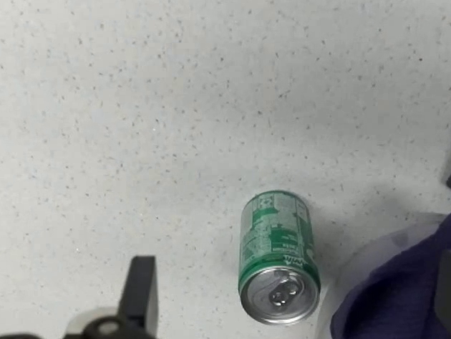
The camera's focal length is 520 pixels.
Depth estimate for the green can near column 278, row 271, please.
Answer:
I'd say 34.9 centimeters.
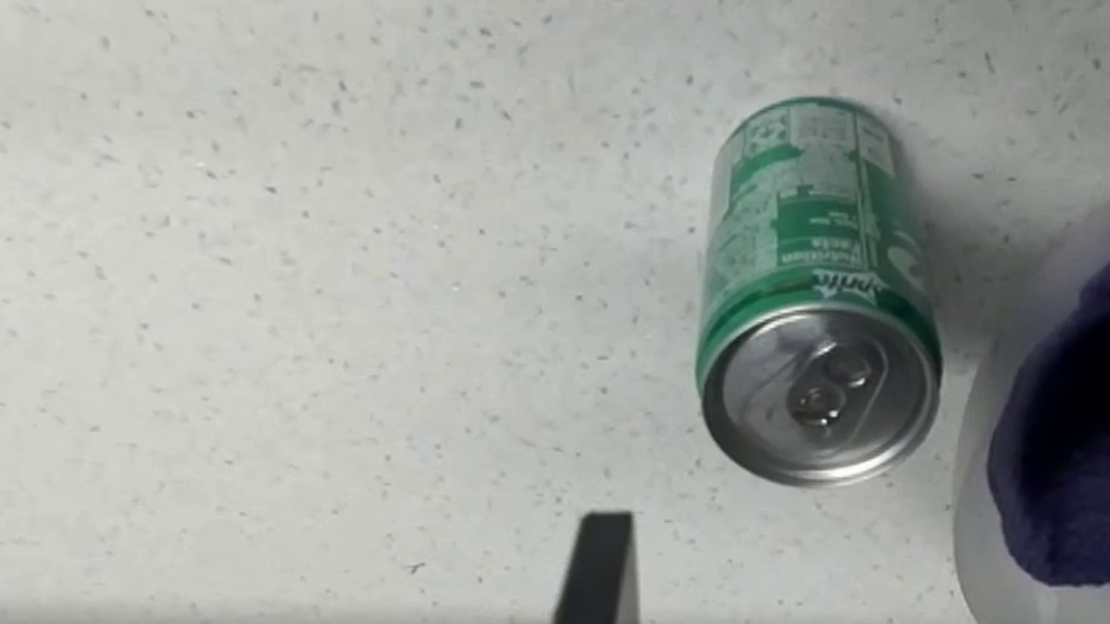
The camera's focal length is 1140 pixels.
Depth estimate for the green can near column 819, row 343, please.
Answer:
I'd say 24.7 centimeters.
